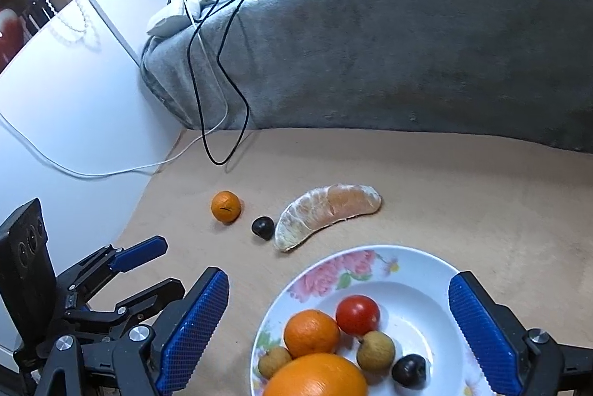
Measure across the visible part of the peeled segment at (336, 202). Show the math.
True span ~ 10.2 cm
Endpoints: (275, 231), (372, 187)
Span in pixels = sqrt((372 - 275)**2 + (231 - 187)**2) = 107 px
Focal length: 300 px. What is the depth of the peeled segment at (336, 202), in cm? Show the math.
Distance from the camera = focal length * true span / span in pixels = 300 * 10.2 / 107 = 28.6 cm
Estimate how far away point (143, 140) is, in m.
0.479
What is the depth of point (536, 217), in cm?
20.1
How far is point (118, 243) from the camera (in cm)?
43.6
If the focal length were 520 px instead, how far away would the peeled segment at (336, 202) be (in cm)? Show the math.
Distance from the camera = focal length * true span / span in pixels = 520 * 10.2 / 107 = 49.6 cm
